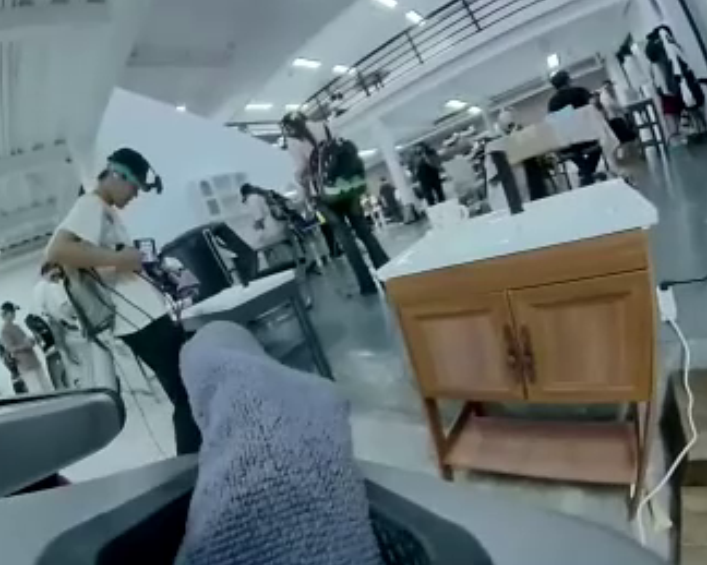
Need depth of the cloth at (x=271, y=524) from the camera. Answer in feet. Reply in plain English. Close to 0.2ft.
I'd like to know which is nearer the camera: point (x=147, y=487) or the cabinet at (x=537, y=330). Reply in plain English. Point (x=147, y=487) is nearer the lens.
Please report the distance between the lens and point (x=369, y=382). Answer in feet. Reply in plain English. Point (x=369, y=382) sits about 5.3ft away.
Give me the range from the camera to point (x=387, y=332). Answer in feet. Reply in plain English. 6.0ft, roughly.
Estimate how far from the lens point (x=548, y=232) is. Answer in feet. Reply in plain English. Approximately 2.1ft.
Is it point (x=9, y=138) or point (x=465, y=29) that's farther from the camera? Reply in plain English. Point (x=465, y=29), by depth.
How far away does point (x=361, y=40) sit from the point where this was shot? Answer in feet. Reply in plain English. I'd say 19.3ft.
